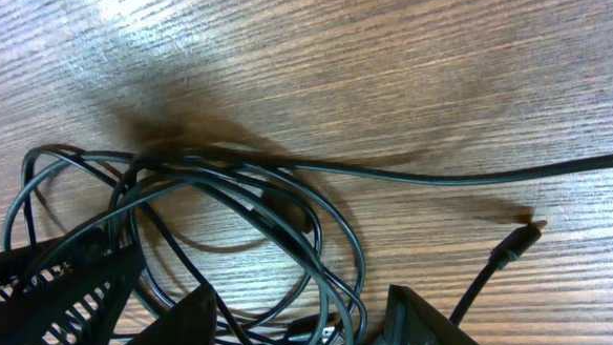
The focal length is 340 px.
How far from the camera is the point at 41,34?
0.14 m

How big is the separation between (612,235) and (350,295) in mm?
107

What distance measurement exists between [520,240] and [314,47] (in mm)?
107

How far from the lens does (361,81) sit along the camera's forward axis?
12.3cm

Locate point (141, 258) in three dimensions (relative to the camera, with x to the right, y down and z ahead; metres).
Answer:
(-0.083, 0.043, 0.170)

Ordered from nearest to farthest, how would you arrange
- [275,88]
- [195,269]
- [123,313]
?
[275,88] < [195,269] < [123,313]

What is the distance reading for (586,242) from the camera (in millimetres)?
132

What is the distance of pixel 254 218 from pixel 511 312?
12.5 centimetres

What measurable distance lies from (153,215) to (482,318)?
0.550ft

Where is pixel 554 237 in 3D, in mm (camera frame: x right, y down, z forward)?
(99, 26, 134)

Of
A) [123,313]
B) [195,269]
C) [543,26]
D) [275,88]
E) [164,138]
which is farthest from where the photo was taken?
[123,313]

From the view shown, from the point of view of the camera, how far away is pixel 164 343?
0.06 metres

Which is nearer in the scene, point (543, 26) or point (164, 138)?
point (543, 26)

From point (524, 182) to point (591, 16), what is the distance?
56 mm

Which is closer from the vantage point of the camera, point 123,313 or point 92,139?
point 92,139

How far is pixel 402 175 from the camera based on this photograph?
135 mm

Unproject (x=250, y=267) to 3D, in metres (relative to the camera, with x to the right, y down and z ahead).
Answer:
(-0.029, 0.049, 0.176)

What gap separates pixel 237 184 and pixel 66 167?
0.310 ft

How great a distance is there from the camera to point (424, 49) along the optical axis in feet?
0.37

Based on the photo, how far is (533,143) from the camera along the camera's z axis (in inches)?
4.71

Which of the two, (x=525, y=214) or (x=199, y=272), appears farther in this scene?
(x=199, y=272)

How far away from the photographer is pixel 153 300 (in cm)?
20.4

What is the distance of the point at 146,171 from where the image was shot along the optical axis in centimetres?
16.1
